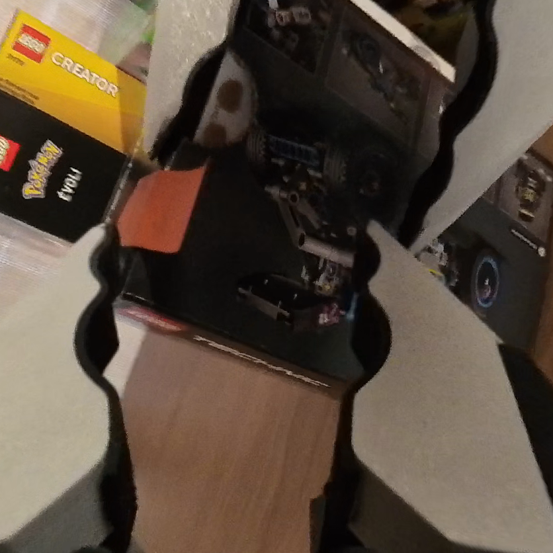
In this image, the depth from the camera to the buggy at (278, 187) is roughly 17.8 centimetres.
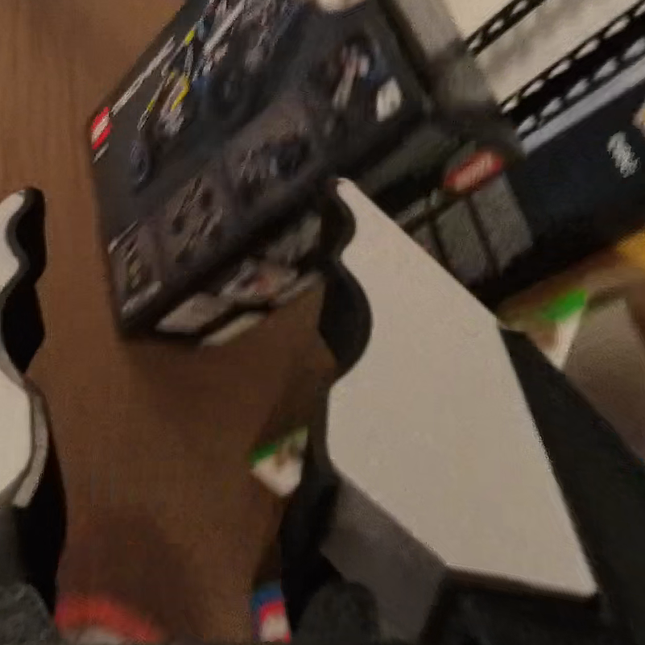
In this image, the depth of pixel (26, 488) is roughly 6.8 centimetres.
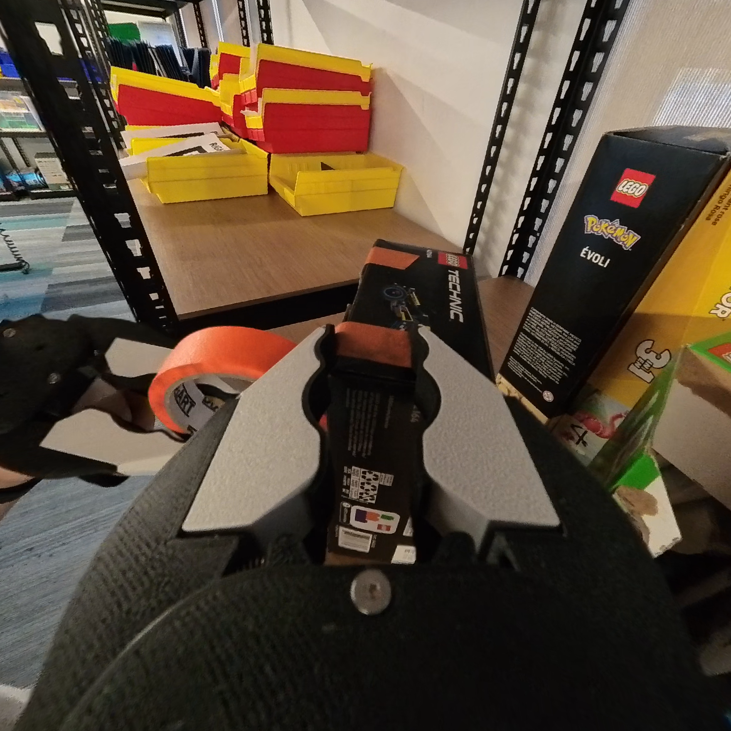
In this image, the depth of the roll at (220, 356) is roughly 14.8 centimetres.
